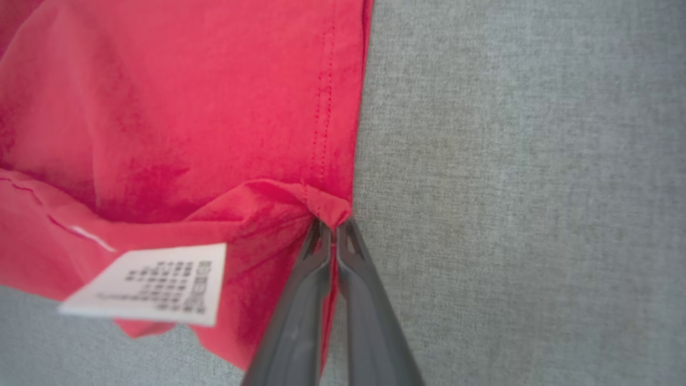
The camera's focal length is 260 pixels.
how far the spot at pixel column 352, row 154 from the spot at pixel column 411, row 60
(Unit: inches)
1.7 in
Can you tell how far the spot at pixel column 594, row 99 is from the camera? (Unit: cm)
8.9 cm
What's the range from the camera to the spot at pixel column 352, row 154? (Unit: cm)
10.3 cm
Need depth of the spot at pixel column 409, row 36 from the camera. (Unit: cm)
10.5 cm
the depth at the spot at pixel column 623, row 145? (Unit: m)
0.086 m
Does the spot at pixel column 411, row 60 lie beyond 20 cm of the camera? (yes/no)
No
